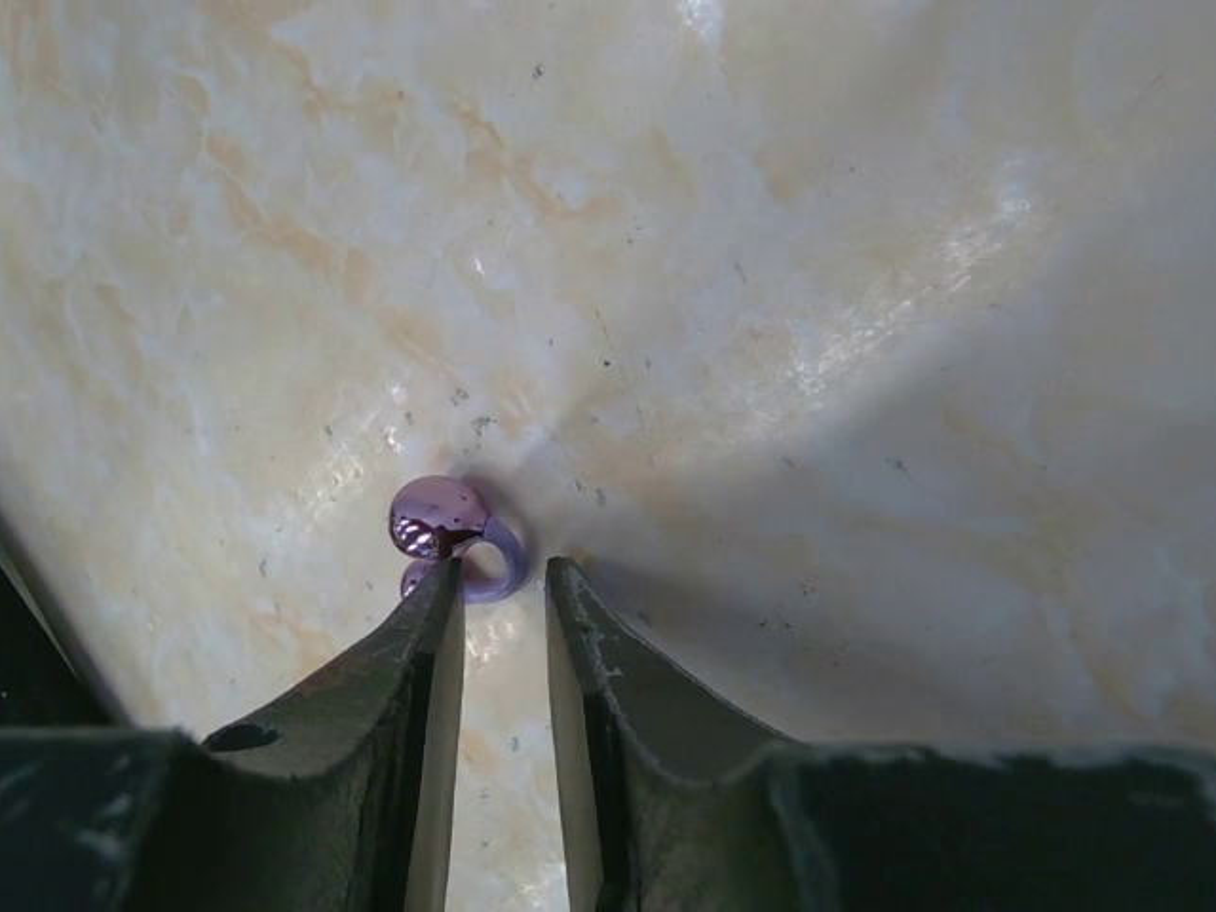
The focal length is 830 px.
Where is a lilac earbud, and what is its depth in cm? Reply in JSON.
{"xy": [443, 521], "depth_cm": 15.2}
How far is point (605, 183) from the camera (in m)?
0.129
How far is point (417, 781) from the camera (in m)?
0.089
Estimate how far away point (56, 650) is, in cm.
29.5
